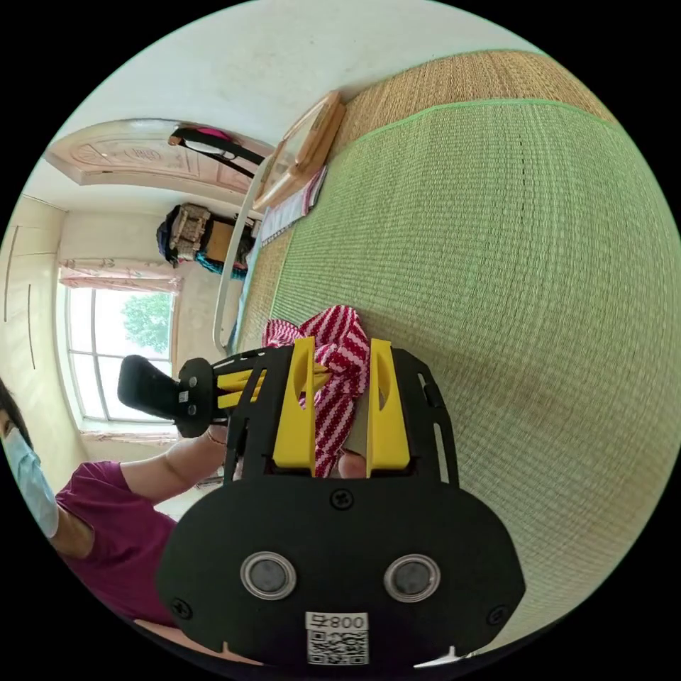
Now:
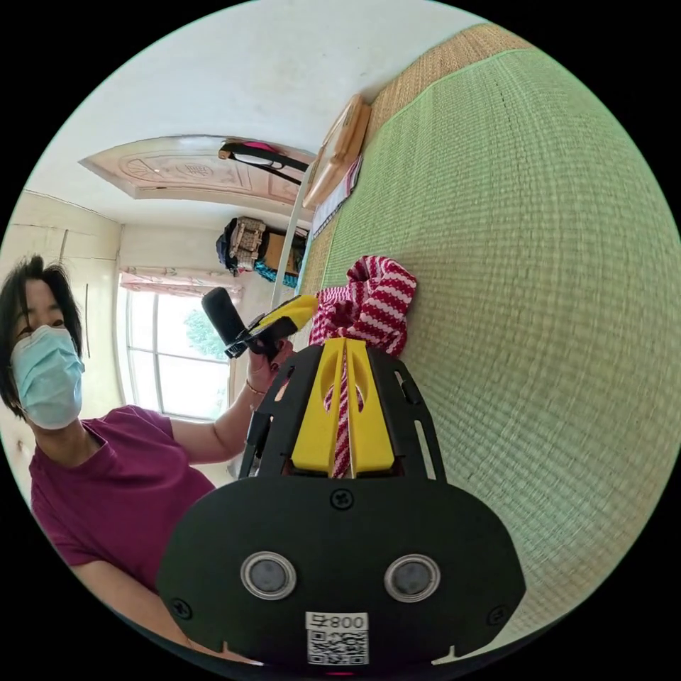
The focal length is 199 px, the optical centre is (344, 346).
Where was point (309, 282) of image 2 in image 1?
[257, 297]
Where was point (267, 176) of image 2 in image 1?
[217, 165]
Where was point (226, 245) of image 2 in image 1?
[167, 234]
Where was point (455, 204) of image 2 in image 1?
[430, 294]
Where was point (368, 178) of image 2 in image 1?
[332, 200]
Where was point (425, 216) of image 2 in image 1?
[396, 291]
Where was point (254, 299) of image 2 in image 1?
[194, 290]
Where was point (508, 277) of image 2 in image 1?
[465, 397]
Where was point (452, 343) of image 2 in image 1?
hidden
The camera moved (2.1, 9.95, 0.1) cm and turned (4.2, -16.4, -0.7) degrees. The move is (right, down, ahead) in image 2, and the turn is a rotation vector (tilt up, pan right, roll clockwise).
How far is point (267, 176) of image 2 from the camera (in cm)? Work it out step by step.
Same point in image 1: (217, 165)
Lens distortion: too large to triangulate
Depth by eye ≈ 96.2 cm
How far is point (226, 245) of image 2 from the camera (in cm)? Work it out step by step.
Same point in image 1: (167, 234)
Lens distortion: too large to triangulate
Depth by eye ≈ 150.0 cm
